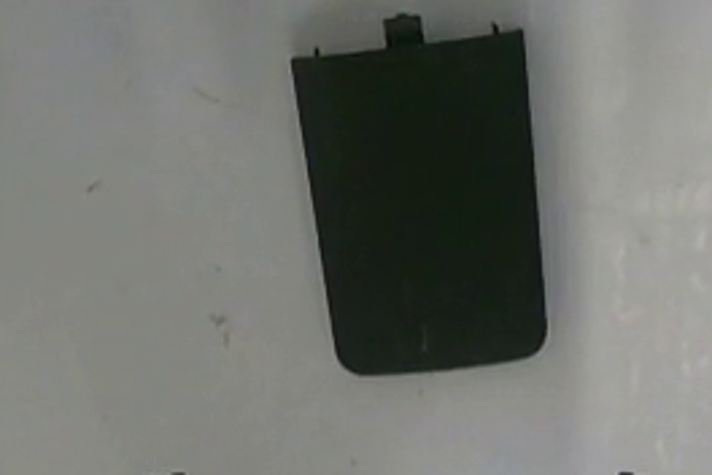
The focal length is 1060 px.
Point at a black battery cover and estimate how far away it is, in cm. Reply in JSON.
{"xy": [422, 201], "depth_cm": 17.9}
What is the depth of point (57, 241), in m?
0.188
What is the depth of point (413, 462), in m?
0.201
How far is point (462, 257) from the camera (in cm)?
18.2
